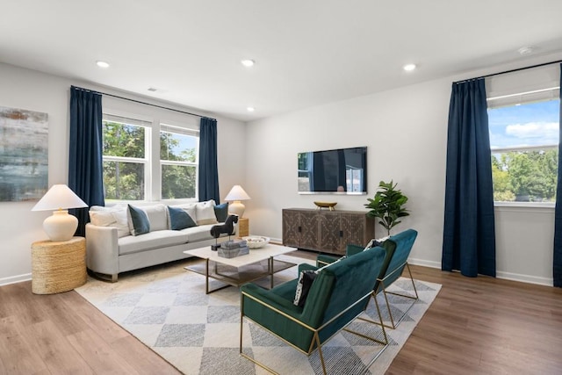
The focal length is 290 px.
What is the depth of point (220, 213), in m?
5.395
